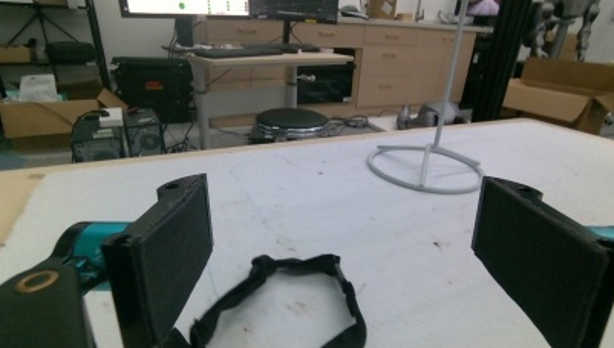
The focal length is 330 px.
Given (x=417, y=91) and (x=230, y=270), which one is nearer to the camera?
(x=230, y=270)

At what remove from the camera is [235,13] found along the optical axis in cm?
160.9

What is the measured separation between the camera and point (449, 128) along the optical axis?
58.1cm

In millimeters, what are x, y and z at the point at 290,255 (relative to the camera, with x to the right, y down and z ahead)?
(-12, 60, 244)

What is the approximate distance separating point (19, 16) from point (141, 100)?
1003 mm

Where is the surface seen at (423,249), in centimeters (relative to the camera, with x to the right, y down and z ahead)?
(9.1, 5.9, 25.8)

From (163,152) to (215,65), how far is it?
0.527 meters

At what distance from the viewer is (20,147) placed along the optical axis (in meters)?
1.873

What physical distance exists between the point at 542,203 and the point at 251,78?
7.233ft

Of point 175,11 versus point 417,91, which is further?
point 417,91

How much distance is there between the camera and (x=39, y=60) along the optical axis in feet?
7.597

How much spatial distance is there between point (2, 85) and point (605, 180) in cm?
315.2

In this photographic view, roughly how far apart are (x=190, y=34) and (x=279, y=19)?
468 millimetres

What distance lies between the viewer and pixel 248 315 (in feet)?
0.630

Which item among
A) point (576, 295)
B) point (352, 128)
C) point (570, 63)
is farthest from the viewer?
point (352, 128)

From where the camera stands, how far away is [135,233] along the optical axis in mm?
66

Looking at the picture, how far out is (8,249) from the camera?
0.774 ft

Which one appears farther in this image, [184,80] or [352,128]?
[352,128]

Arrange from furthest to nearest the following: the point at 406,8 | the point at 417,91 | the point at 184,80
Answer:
the point at 417,91, the point at 406,8, the point at 184,80

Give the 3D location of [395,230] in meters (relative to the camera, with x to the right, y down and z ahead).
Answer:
(0.075, 0.048, 0.280)

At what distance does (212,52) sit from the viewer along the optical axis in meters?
1.431

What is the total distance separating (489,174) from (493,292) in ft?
0.733

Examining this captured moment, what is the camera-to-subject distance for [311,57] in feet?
5.421
